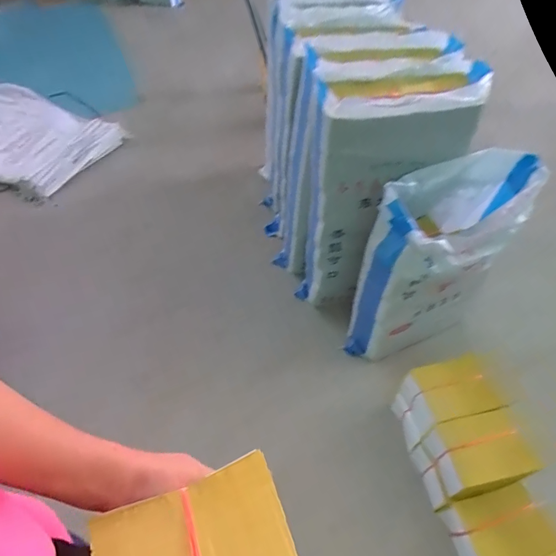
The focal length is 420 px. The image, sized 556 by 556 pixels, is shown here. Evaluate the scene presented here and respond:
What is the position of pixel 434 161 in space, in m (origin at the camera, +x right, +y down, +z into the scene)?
(0.441, -0.326, 1.175)

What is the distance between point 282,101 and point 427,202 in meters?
0.647

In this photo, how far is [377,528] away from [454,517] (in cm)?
21.3

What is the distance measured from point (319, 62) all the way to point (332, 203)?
0.370 m

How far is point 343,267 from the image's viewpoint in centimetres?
139.8

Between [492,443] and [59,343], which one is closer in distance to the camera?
[492,443]

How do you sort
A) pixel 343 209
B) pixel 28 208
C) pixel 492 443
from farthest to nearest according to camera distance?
pixel 28 208 > pixel 343 209 > pixel 492 443

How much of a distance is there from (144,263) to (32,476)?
1529 millimetres

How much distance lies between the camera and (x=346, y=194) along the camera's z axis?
120.5 centimetres

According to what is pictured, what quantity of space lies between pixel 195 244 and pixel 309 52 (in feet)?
2.916

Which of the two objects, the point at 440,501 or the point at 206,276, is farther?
the point at 206,276

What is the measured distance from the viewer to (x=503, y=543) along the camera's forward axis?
1.008 m

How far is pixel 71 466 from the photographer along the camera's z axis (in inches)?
14.40

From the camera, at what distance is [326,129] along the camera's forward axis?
104.6 centimetres

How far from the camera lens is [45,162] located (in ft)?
6.101

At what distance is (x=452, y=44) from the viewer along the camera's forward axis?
1.206 meters

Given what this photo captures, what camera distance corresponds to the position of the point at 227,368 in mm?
1532

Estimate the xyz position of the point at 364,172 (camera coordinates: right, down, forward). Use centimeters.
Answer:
(23.8, -29.0, 114.8)

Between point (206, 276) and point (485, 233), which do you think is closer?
point (485, 233)

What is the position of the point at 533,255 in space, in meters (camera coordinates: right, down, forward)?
(1.059, -0.093, 1.733)

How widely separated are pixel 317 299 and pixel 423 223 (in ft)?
1.511

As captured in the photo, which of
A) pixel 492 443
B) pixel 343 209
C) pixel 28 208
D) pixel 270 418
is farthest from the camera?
pixel 28 208

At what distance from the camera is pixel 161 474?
0.396 metres
